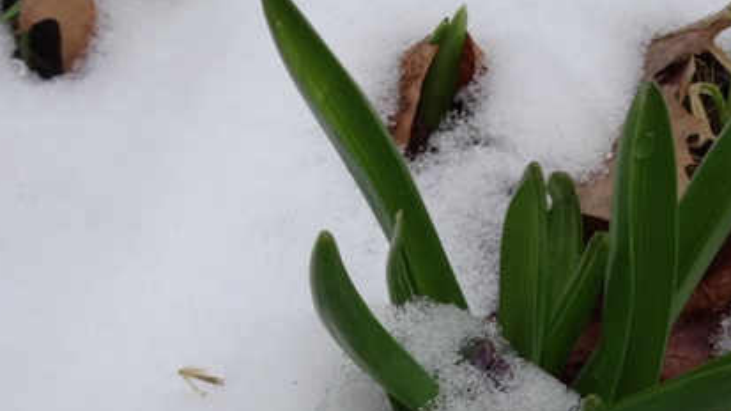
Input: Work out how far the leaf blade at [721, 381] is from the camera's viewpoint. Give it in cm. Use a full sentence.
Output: The camera sees the leaf blade at [721, 381] at a depth of 35.9 cm.
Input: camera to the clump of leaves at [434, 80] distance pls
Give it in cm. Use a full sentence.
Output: The depth of the clump of leaves at [434, 80] is 49.5 cm.
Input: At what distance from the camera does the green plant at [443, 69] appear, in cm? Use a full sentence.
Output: From the viewpoint of this photo, the green plant at [443, 69] is 49.3 cm away.
